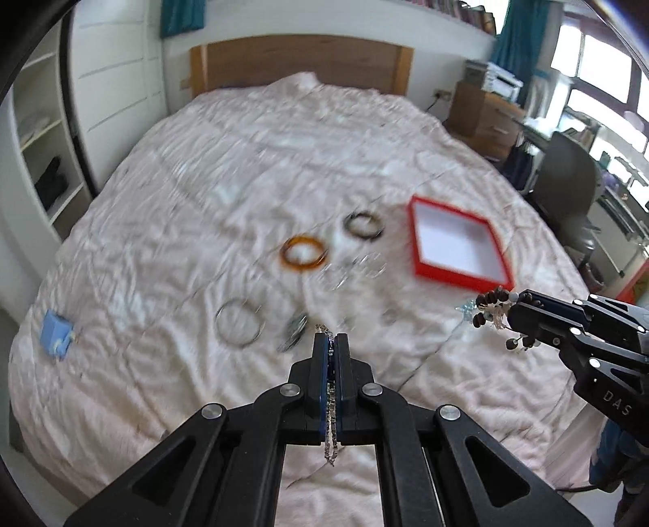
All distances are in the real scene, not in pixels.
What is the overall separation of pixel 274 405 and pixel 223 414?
0.054 ft

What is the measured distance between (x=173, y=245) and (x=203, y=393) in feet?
0.907

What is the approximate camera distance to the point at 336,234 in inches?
17.54

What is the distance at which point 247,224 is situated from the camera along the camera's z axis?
0.448 meters

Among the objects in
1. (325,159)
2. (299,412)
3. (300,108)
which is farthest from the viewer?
(300,108)

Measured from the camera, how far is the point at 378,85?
1.391 metres

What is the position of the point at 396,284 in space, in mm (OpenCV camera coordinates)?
(104, 14, 385)

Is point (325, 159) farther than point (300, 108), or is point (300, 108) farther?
point (300, 108)

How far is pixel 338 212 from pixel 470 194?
0.433m

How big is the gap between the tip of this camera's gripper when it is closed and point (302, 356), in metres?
0.200

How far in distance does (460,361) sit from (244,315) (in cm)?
31.2

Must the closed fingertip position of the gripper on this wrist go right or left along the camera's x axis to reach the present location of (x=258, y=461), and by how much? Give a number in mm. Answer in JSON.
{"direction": "left", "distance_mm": 17}

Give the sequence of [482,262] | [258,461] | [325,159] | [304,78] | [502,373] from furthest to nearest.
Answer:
1. [304,78]
2. [325,159]
3. [482,262]
4. [502,373]
5. [258,461]

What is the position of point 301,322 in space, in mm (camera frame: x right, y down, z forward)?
(-39, 65, 340)

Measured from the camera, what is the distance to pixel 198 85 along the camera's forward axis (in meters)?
1.201

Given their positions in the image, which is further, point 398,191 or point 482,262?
point 398,191

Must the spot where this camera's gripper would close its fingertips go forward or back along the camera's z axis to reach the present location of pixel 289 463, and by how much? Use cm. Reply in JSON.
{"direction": "forward", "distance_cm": 8.6}

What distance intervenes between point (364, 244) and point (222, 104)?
1.191m

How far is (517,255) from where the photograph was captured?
1.532ft

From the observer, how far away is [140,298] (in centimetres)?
32.3

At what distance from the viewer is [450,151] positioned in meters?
0.855

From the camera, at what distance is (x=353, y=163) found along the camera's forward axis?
651 millimetres

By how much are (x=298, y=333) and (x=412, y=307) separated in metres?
0.172

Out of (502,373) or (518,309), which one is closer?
(518,309)

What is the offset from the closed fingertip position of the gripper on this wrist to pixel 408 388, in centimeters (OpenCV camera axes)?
(10.2, 11.1, 15.8)

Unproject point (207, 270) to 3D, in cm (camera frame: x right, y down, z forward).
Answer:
(-19.5, -0.9, 36.4)

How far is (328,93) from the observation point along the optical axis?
3.672 feet
